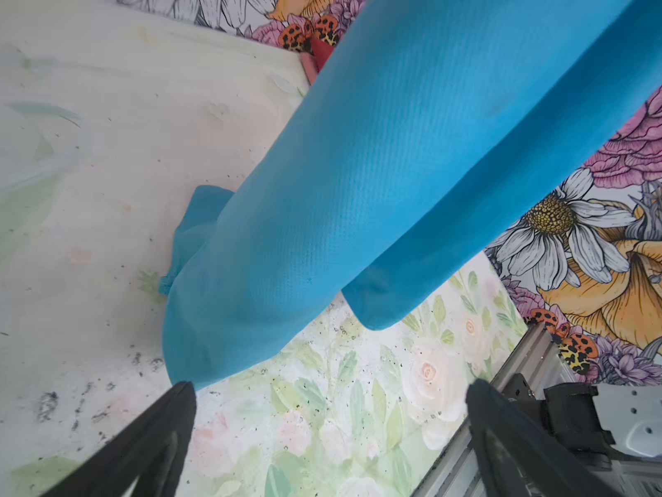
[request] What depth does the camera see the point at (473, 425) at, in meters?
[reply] 0.097 m
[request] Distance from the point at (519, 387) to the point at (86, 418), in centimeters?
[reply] 61.3 cm
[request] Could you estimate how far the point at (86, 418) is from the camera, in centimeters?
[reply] 21.9 cm
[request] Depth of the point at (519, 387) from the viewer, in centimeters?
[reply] 50.8 cm
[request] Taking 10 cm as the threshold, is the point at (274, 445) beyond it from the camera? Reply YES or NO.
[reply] YES
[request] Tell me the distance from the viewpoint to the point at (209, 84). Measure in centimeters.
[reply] 42.0 cm
